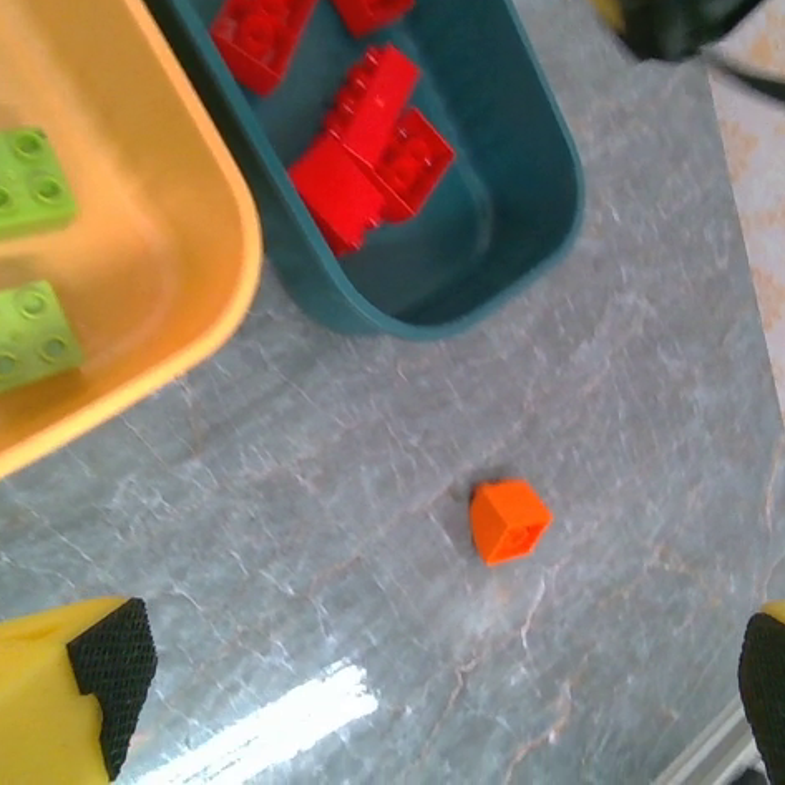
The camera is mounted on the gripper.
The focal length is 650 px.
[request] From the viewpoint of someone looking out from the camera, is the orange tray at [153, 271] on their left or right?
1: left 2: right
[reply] 1
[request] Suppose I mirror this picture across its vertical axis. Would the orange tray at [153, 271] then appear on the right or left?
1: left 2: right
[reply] 2
